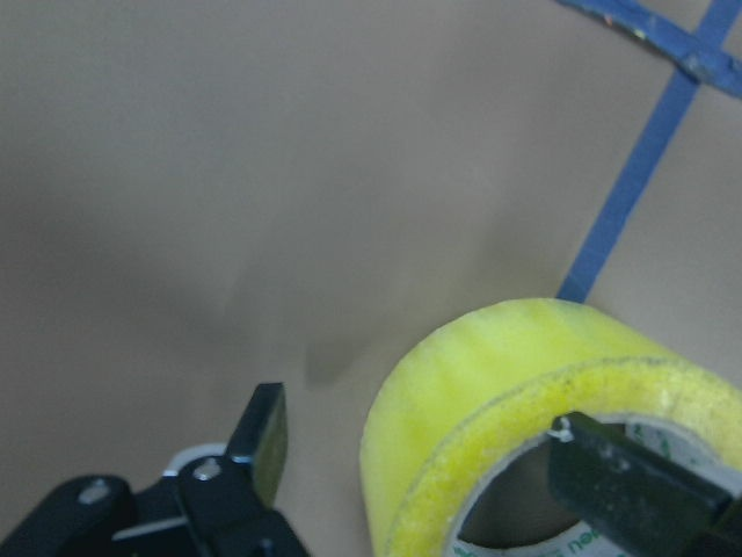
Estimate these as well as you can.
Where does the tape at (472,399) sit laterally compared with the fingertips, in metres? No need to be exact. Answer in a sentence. The side offset from the fingertips to the tape at (472,399) works out to 0.01 metres right.
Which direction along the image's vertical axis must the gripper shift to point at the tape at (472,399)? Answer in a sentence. To face the tape at (472,399) head-on, the arm should shift in its camera frame up.
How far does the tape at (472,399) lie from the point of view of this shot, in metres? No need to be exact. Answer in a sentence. The tape at (472,399) lies at roughly 0.13 metres from the camera.
